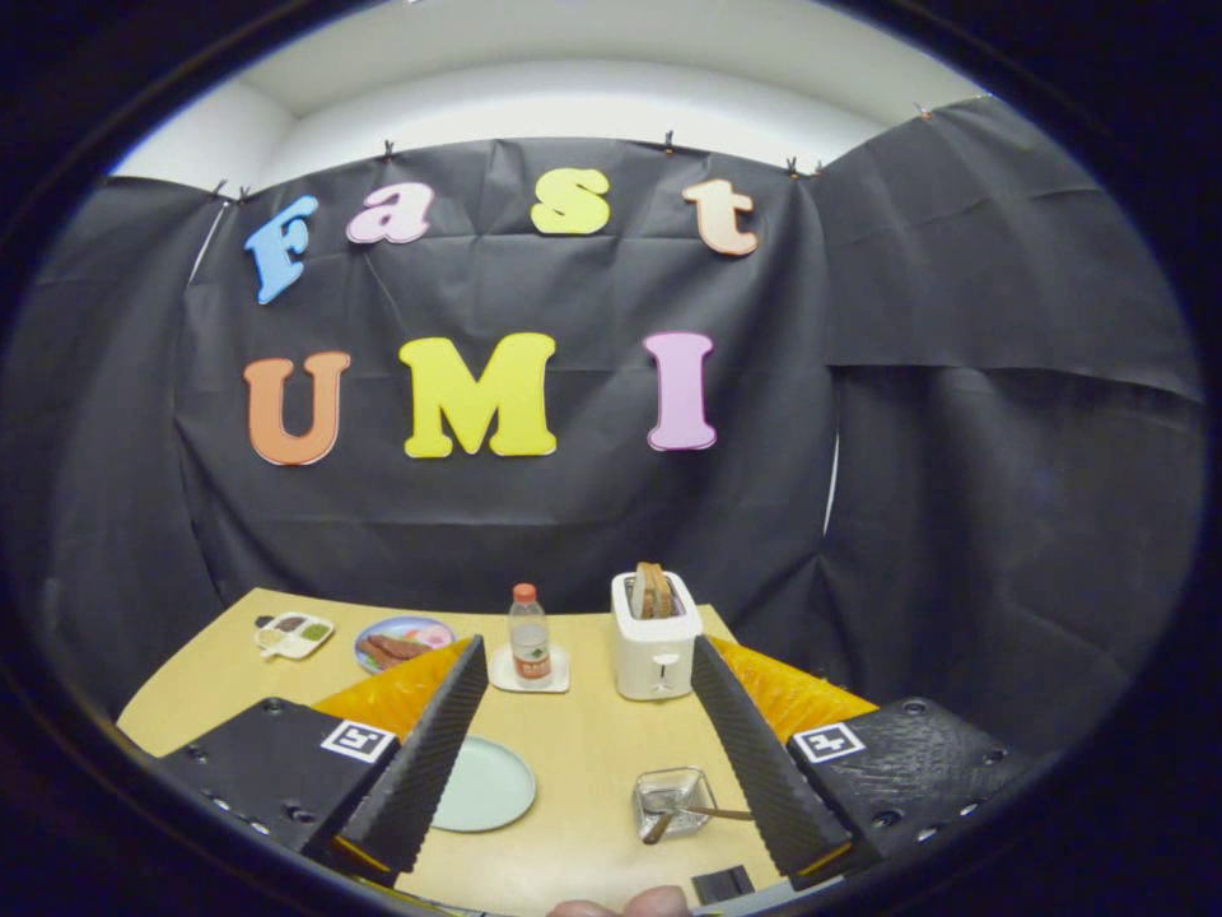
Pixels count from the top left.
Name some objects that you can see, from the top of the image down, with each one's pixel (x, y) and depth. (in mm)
yellow letter: [570, 201], 837 mm
orange letter: [717, 203], 869 mm
orange letter: [265, 378], 781 mm
yellow letter: [511, 385], 895 mm
plastic bottle: [528, 631], 541 mm
colorful round plate: [432, 633], 696 mm
white toaster: [652, 659], 507 mm

